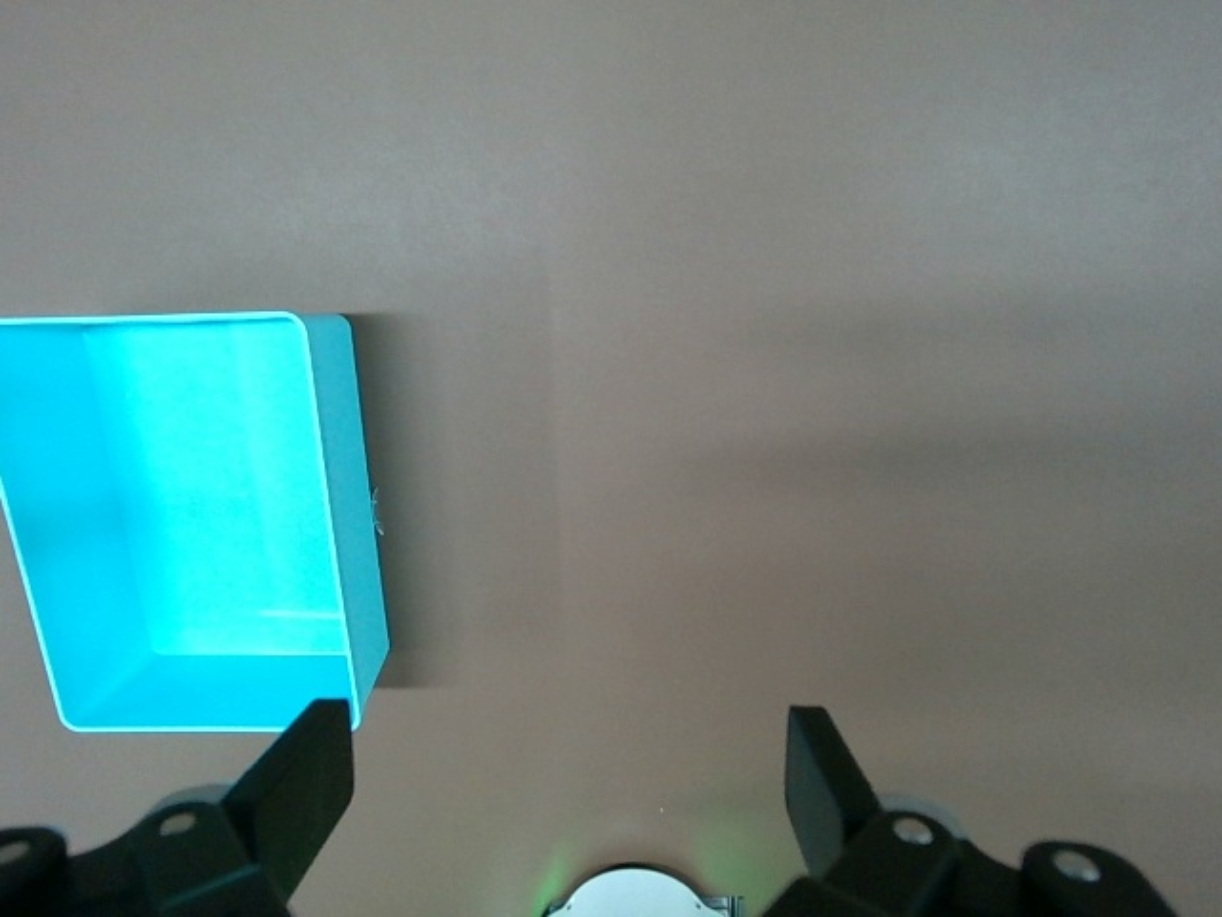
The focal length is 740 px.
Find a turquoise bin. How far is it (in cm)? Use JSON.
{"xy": [184, 478], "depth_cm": 63.0}
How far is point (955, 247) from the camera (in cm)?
55.4
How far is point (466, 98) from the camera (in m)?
0.537
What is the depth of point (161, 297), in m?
0.584
